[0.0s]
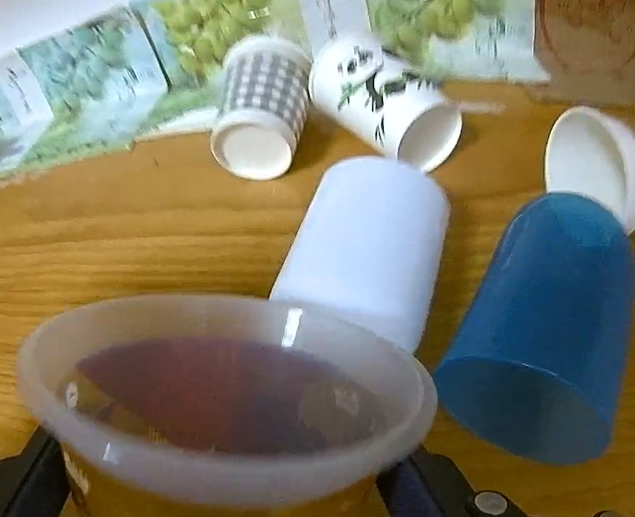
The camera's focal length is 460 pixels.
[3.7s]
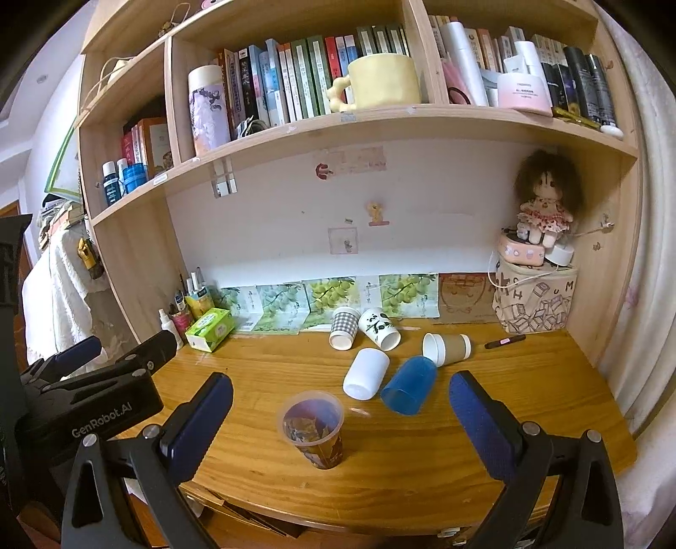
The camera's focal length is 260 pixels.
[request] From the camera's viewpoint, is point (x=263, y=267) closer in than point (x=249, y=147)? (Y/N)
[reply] N
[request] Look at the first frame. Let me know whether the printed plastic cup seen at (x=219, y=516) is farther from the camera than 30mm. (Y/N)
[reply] Y
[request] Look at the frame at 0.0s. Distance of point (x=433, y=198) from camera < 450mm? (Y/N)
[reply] Y
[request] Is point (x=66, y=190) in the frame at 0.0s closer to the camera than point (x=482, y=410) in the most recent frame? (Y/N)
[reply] N
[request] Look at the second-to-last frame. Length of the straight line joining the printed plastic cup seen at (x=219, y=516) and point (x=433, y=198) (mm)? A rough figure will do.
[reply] 158mm
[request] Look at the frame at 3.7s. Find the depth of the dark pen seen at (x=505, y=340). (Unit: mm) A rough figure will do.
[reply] 489mm
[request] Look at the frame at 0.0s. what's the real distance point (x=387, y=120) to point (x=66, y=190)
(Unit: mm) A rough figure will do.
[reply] 263mm
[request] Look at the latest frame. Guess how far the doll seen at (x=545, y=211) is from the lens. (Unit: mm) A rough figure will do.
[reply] 407mm
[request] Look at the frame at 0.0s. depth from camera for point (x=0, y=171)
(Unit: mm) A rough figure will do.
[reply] 398mm
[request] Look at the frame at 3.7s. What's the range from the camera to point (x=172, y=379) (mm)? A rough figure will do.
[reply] 548mm
